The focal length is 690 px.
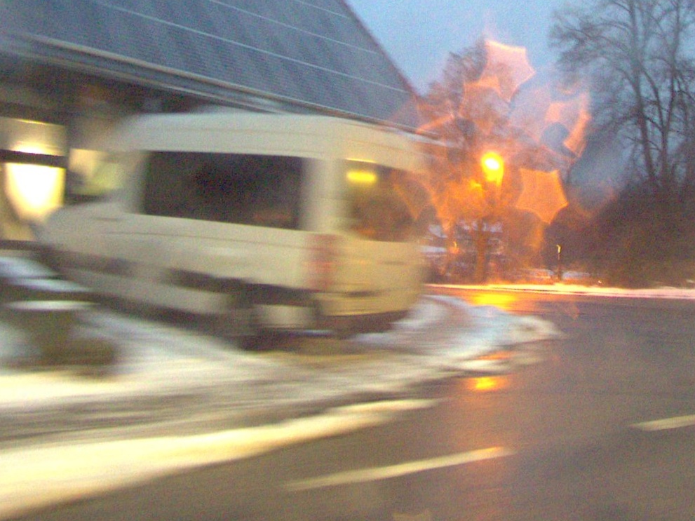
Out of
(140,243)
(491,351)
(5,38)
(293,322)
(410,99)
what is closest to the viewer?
(293,322)

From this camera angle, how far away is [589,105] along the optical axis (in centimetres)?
3622

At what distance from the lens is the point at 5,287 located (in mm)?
8281

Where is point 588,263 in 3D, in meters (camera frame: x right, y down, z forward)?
(11.23, 0.14, 30.95)

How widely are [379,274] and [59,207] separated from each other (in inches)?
187

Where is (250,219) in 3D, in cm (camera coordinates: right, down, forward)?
(-104, -43, 786)

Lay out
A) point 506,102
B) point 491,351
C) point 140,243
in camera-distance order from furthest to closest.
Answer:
point 506,102, point 140,243, point 491,351

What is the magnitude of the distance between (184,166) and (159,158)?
50 cm

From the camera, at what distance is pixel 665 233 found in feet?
89.5

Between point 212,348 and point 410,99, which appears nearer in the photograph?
point 212,348

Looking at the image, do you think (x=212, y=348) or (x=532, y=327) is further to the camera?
(x=532, y=327)

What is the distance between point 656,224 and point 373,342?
75.3ft

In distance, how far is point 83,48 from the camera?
11.2 metres

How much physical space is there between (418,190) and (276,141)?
1868 mm

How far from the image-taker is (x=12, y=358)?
608 centimetres

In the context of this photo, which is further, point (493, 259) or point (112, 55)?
point (493, 259)

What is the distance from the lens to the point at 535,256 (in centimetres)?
3660

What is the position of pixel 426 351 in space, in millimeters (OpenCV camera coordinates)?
(981, 1083, 8504)

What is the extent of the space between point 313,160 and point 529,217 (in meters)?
35.0

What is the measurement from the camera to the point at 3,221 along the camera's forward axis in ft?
37.7

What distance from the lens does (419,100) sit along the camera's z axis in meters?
17.1

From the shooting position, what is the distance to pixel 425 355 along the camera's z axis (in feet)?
27.0

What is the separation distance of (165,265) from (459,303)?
8.12 meters
